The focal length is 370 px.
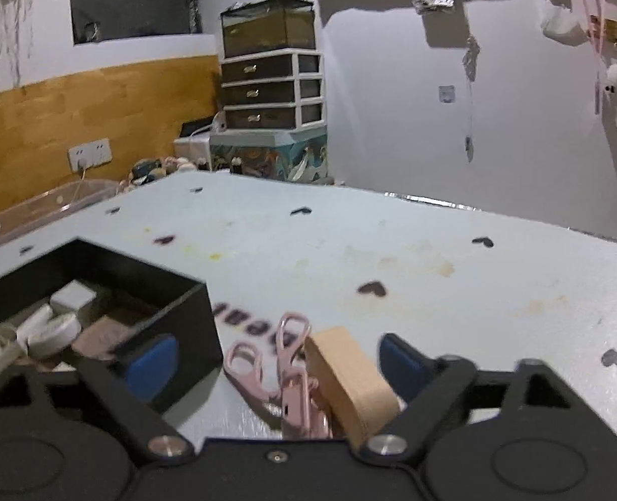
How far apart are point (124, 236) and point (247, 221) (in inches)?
7.35

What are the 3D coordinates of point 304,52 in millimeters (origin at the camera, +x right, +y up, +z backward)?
(-4, 677, -1160)

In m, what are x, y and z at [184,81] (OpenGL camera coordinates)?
(-0.515, 0.719, -1.413)

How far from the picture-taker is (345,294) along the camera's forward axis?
344 millimetres

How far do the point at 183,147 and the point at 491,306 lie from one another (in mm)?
1357

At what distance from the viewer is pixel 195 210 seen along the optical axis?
582mm

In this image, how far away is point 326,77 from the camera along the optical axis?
51.04 inches

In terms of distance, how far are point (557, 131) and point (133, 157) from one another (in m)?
1.49

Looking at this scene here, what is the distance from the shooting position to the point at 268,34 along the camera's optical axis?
45.11 inches

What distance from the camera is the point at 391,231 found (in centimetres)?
45.8

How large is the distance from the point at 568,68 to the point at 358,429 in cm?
116.3

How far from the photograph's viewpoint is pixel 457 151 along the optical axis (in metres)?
1.14

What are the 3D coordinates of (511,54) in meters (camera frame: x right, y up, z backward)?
(0.627, 0.586, -0.902)

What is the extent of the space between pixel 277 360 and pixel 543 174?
3.607 ft

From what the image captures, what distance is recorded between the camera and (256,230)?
1.616ft

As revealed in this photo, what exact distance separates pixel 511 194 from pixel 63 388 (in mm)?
1257

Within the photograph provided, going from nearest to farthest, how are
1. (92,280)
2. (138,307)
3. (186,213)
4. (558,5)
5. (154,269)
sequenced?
(154,269) < (138,307) < (92,280) < (186,213) < (558,5)

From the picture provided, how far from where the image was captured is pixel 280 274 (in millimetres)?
385

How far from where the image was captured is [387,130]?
125.7 centimetres

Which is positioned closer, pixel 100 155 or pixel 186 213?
pixel 186 213

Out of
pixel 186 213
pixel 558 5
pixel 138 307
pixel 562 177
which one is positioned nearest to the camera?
pixel 138 307

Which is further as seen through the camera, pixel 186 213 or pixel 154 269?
pixel 186 213

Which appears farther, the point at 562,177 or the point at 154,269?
the point at 562,177
